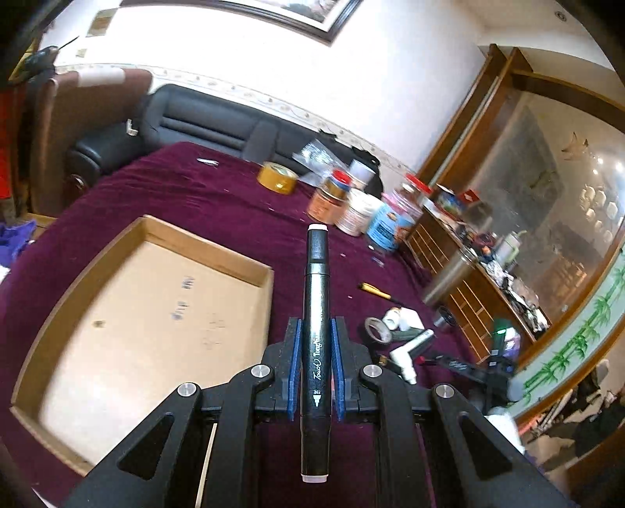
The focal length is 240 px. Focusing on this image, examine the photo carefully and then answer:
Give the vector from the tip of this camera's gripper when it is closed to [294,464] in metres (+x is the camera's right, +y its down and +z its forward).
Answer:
(-0.019, 0.160, 0.042)

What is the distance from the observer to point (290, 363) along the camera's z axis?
0.257ft

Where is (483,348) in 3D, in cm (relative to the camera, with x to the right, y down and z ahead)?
(78.5, 39.2, 85.6)

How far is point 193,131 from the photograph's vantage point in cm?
121.9

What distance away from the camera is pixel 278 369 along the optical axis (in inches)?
2.98

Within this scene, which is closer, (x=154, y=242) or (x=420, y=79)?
(x=154, y=242)

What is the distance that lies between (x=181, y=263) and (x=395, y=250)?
0.572 m

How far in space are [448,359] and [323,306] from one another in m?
0.276

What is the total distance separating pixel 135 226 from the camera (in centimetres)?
25.7

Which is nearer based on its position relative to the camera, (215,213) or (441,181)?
(215,213)

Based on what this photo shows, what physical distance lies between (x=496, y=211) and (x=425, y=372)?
139.8cm

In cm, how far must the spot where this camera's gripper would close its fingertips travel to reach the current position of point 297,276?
28.1

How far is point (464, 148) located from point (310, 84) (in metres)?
1.183

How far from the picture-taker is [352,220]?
2.033 feet

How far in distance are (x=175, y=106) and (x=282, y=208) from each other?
4.288 ft

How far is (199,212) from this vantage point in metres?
0.403

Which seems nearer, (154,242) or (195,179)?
(154,242)

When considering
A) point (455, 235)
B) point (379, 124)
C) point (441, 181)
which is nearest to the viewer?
point (455, 235)

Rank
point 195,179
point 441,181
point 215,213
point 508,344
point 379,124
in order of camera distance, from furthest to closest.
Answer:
1. point 379,124
2. point 441,181
3. point 195,179
4. point 215,213
5. point 508,344

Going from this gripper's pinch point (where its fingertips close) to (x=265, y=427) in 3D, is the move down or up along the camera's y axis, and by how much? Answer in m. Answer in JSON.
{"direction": "down", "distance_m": 0.127}

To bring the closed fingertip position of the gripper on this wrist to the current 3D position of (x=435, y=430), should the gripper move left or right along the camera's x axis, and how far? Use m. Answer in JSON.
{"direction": "right", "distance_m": 0.035}

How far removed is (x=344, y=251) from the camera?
55.4cm

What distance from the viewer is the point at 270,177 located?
2.046 ft

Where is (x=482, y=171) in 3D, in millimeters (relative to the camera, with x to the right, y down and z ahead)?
(1254, -691, 1371)

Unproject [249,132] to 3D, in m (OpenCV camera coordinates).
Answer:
(-0.414, -0.839, 1.333)

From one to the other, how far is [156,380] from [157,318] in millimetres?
72

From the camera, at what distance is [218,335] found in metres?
0.246
